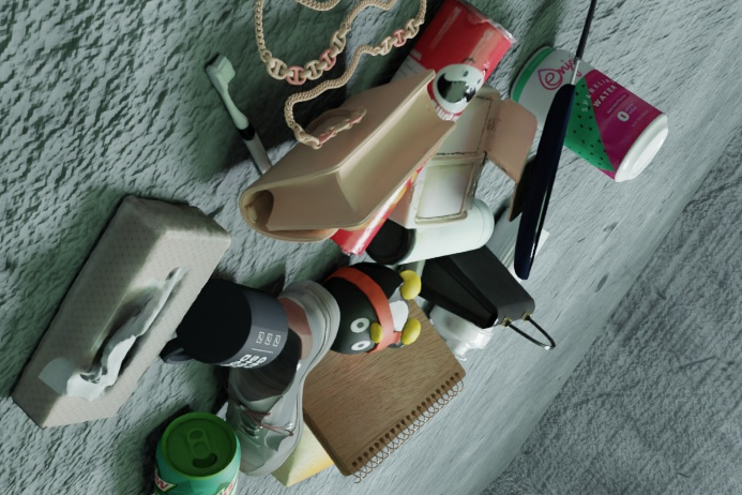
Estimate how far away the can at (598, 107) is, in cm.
110.4
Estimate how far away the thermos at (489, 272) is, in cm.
142.4
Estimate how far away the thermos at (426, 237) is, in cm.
110.3
